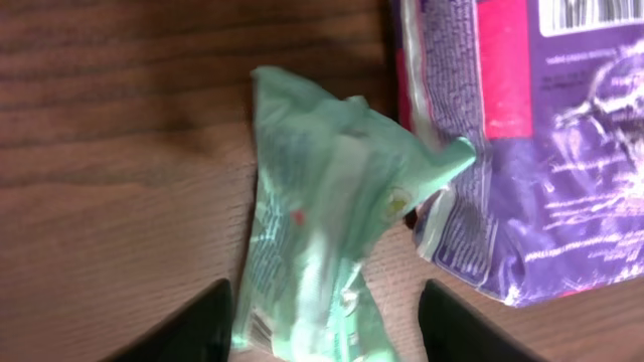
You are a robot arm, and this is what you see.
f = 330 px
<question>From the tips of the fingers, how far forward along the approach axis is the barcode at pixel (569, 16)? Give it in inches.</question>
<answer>Approx. 1.1 in.</answer>
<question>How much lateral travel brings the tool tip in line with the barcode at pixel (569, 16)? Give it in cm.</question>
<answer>Best guess: 6.7 cm right.</answer>
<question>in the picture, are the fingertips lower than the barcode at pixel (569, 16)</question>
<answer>Yes.</answer>
